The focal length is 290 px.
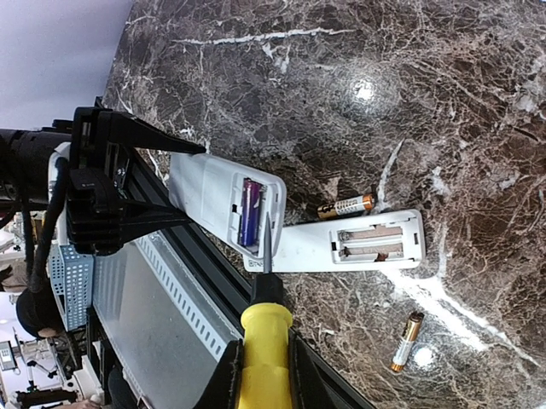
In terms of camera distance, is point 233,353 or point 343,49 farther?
point 343,49

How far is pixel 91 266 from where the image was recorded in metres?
0.614

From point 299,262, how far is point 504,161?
0.519ft

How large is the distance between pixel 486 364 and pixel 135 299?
1.644 ft

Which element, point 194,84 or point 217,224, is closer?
point 217,224

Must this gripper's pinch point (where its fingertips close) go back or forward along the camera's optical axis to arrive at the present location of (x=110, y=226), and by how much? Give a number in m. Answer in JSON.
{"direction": "forward", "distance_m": 0.027}

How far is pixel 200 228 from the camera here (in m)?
0.323

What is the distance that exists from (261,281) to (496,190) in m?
0.149

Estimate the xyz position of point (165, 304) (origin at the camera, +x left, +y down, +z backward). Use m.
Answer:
(0.142, 0.142, -0.386)

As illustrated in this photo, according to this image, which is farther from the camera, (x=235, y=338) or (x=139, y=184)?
(x=139, y=184)

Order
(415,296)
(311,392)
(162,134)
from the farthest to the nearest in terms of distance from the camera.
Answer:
(162,134), (415,296), (311,392)

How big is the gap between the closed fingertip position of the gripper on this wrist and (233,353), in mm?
18

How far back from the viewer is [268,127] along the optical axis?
0.254m

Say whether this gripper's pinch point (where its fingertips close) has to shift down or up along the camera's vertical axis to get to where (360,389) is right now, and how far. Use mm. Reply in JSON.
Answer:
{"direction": "down", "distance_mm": 102}

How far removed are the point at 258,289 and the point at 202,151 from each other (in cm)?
14.0

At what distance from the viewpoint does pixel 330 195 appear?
217 millimetres

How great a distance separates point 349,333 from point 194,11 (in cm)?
41.4

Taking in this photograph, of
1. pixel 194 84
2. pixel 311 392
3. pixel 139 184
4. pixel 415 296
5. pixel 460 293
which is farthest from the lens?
pixel 139 184

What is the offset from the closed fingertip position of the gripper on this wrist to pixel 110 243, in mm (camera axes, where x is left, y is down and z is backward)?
(73, -34, -30)

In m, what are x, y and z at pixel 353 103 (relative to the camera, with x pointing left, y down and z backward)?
(-0.065, -0.075, -0.200)

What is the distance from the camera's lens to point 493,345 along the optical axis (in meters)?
0.136

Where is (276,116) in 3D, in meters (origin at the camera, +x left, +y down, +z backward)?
(-0.010, -0.077, -0.247)

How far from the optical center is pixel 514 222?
5.16 inches

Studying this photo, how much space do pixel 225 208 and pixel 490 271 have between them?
7.00 inches

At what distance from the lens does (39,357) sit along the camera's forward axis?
213.4 centimetres

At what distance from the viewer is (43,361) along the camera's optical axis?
2142 mm

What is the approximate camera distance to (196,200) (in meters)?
0.217
